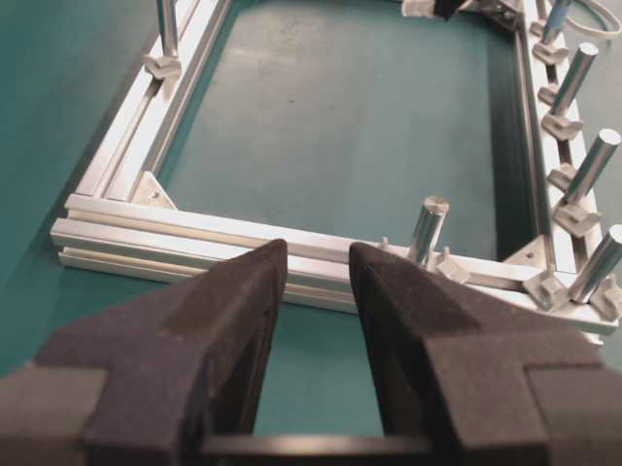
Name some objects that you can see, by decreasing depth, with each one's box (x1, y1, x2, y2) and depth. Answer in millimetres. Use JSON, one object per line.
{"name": "metal rod", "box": [156, 0, 178, 58], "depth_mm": 422}
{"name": "metal rod", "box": [551, 43, 599, 116], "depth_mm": 388}
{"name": "aluminum frame", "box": [52, 0, 618, 335], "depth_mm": 349}
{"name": "metal rod", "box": [564, 129, 622, 203], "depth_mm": 330}
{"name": "metal rod", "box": [570, 224, 622, 303], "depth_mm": 294}
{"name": "metal rod", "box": [407, 196, 450, 265], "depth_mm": 294}

